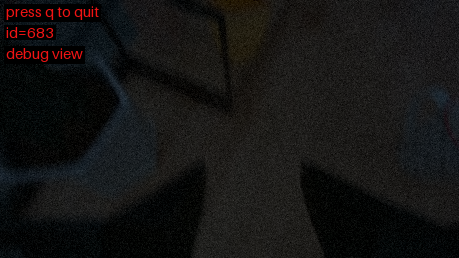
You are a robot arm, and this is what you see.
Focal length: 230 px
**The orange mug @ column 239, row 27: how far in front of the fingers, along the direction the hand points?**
approximately 21.9 centimeters

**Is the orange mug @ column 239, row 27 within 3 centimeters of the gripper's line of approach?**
no

